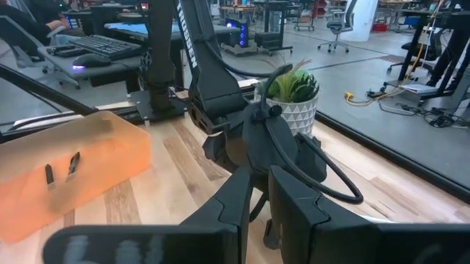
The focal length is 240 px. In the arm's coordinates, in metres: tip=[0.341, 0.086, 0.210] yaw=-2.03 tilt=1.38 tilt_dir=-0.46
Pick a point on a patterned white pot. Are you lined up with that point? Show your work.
Patterned white pot: at (297, 111)
Going straight down, the gripper lands: below the image
Error right in the image ≈ 0.111 m
Error up in the image ≈ 0.325 m
Image right, in the arm's axes = (cos(yaw), sin(yaw)) = (cos(-2.03), sin(-2.03)) = (-0.443, -0.896)
Image up, in the arm's axes = (-sin(yaw), cos(yaw)) = (0.896, -0.443)
Move = error right × image right + error up × image up = 0.111 × (-0.443, -0.896) + 0.325 × (0.896, -0.443) = (0.242, -0.243) m
Goal = tip + move = (0.341, 0.086) + (0.242, -0.243) = (0.583, -0.157) m
Distance to move = √(0.242² + (-0.243)²) = 0.343 m
Lined up (within 0.02 m)? 0.343 ≥ 0.02, so no
